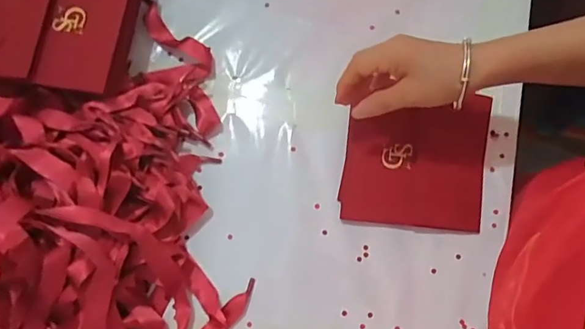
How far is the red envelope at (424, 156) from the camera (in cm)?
47.6
